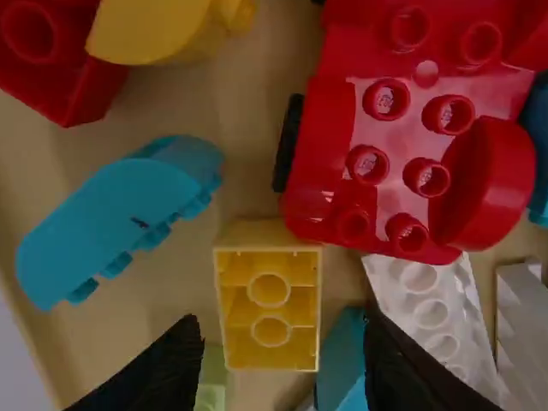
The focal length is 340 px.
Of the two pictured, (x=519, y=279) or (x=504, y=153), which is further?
(x=519, y=279)

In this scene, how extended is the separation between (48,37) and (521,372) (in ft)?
0.562

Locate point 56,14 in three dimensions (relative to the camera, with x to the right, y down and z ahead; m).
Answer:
(-0.049, -0.043, 0.073)

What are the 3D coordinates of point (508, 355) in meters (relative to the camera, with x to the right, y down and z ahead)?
(0.082, 0.053, 0.120)

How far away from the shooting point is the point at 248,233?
10.4 cm

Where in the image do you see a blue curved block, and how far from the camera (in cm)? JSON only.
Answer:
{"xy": [111, 214], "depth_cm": 8.6}

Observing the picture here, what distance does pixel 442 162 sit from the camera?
8.7 centimetres

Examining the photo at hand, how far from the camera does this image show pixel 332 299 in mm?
128

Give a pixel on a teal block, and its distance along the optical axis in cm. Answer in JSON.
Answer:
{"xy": [340, 364], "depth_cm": 11.6}

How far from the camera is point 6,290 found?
12.5 centimetres

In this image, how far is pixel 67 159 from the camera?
0.112 metres

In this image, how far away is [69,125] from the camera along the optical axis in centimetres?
8.7

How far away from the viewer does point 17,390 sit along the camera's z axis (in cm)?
16.3

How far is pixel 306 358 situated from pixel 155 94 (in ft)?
0.316

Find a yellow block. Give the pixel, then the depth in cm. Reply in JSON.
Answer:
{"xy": [269, 312], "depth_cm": 10.6}

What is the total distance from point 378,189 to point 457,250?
0.030 meters

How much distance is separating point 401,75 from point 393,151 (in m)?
0.018

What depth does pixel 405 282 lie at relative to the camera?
0.354 feet

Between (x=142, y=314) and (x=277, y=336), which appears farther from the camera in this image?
(x=142, y=314)

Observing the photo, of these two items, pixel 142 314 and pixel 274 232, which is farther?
pixel 142 314
